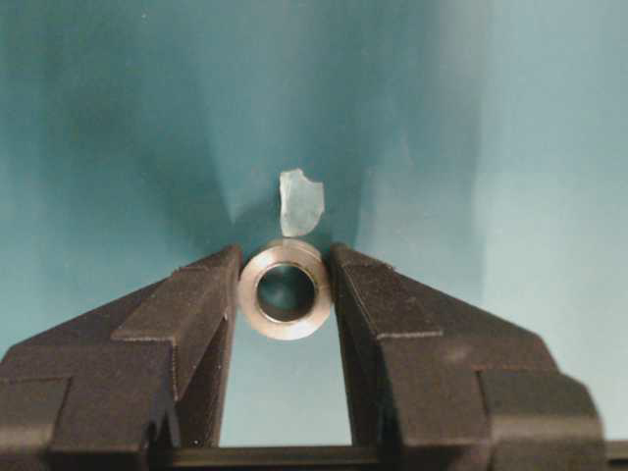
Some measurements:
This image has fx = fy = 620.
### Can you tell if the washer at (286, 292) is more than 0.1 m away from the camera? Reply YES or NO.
YES

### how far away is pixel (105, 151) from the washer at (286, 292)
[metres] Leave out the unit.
0.054

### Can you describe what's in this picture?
Two dark gripper fingers are on either side of a small round part with a hole in it, with a small pale irregular scrap just beyond it.

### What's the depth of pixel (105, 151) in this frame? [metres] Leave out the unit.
0.143

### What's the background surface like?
A plain, smooth teal surface

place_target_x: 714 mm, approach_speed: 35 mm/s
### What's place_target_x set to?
714 mm

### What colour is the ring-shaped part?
It's a pale coppery or beige metallic colour.

